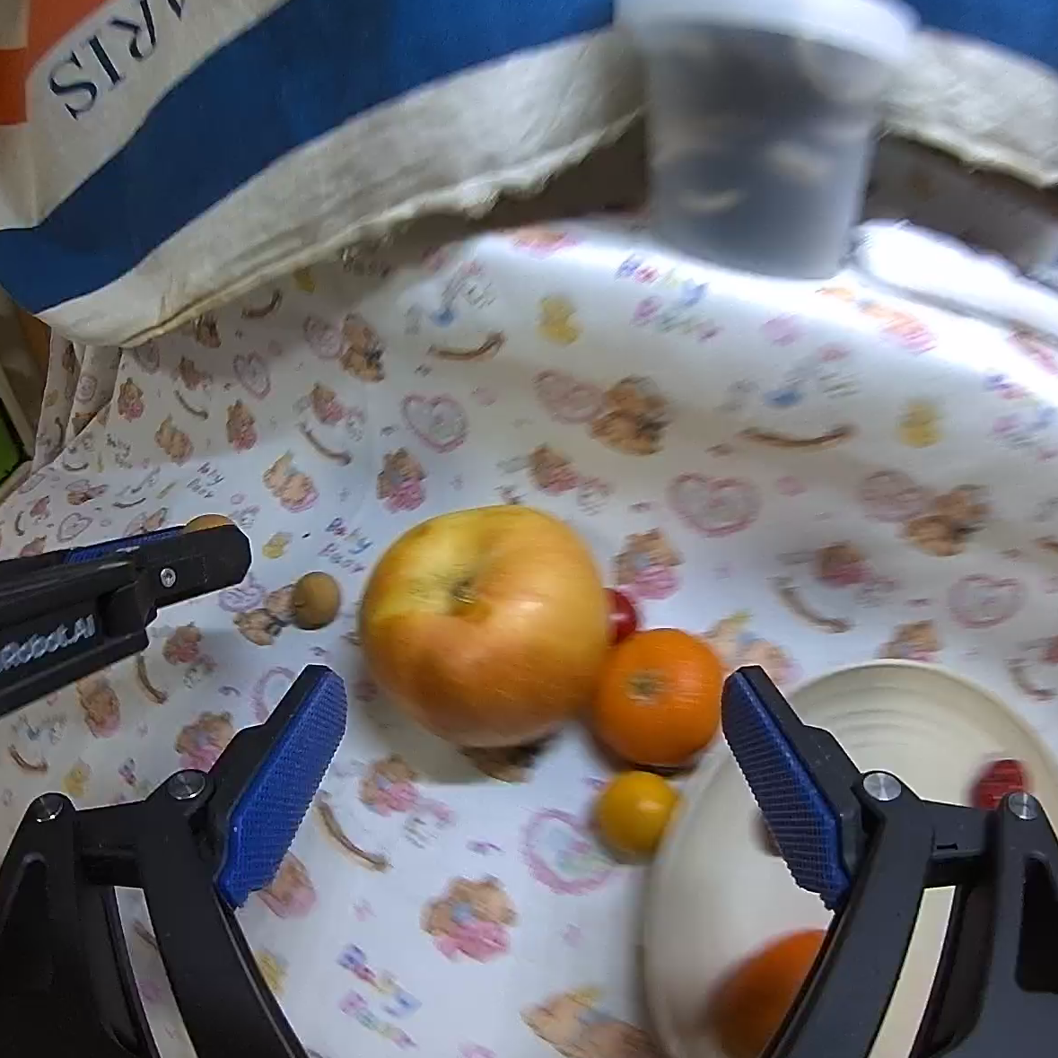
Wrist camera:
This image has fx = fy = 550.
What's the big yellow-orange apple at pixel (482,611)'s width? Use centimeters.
Approx. 7.7 cm.

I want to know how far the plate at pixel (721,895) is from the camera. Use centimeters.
Approx. 14.9 cm.

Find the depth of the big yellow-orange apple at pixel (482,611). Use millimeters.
Approx. 155 mm.

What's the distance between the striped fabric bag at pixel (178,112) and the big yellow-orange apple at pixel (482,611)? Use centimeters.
Approx. 23.9 cm.

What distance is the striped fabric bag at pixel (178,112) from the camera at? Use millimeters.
Approx. 145 mm.

